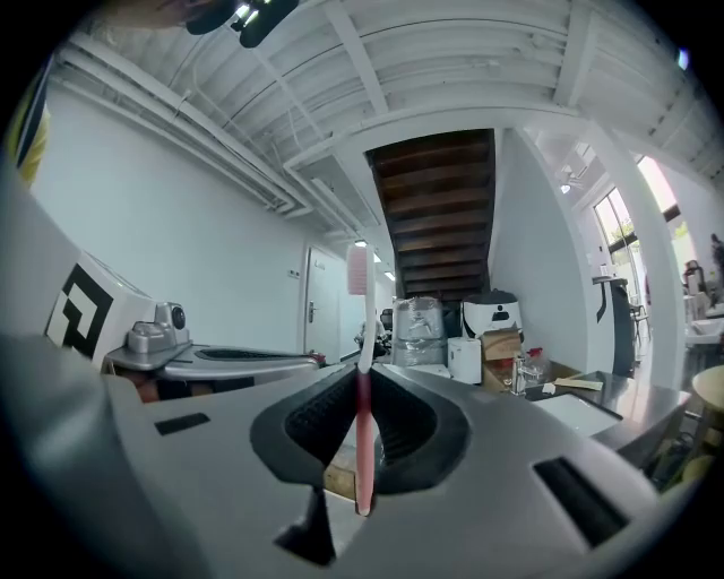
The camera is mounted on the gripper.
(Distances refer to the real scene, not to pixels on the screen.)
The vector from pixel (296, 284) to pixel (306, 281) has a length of 0.20 m.
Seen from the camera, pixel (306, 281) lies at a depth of 2.58 m.
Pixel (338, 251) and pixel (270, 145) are 2.29 m apart.
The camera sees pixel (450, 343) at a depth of 1.37 m.
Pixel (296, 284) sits 2.41 m from the camera.
